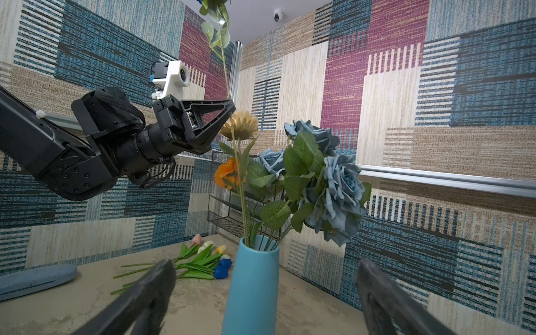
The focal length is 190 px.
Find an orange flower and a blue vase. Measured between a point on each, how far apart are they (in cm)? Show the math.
Orange flower: pixel (226, 171), depth ≈ 39.0 cm
Blue vase: pixel (250, 316), depth ≈ 29.0 cm
Offset in the image plane ≈ 21.5 cm
Depth offset = 39.0 - 29.0 = 10.0 cm
Straight-line distance = √(offset in the image plane² + depth offset²) = √(21.5² + 10.0²) = 23.7 cm
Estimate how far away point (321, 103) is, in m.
0.691
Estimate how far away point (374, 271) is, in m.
0.083
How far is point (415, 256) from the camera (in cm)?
50.5
